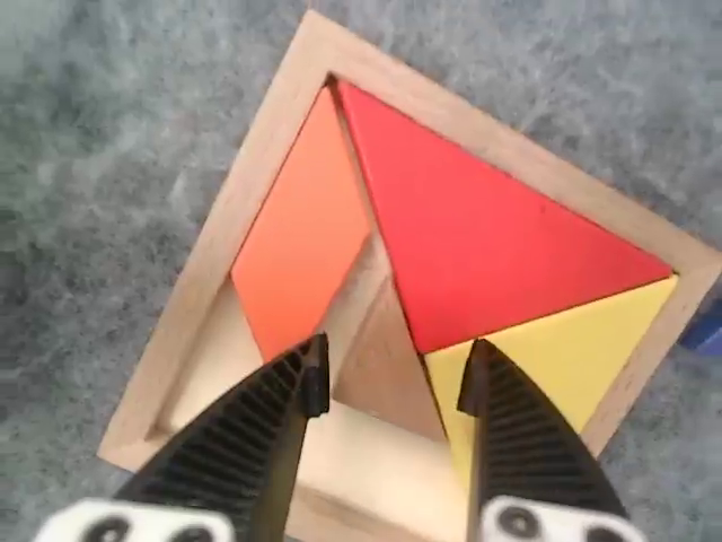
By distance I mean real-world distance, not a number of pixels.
distance from the spot at pixel (288, 393) to the spot at pixel (671, 110) is roughly 11.7 cm
The distance between the camera and the spot at pixel (288, 393) comes out to 10.4 cm.
The spot at pixel (274, 233) sits 12.2 cm from the camera.
The image puts the spot at pixel (671, 110) at a depth of 13.0 cm.
The straight-line distance between the spot at pixel (122, 460) and the spot at pixel (209, 108) is 9.2 cm.
Seen from the camera, the spot at pixel (209, 108) lies at a depth of 12.4 cm.
In this image, the depth of the spot at pixel (278, 348) is roughly 12.7 cm.
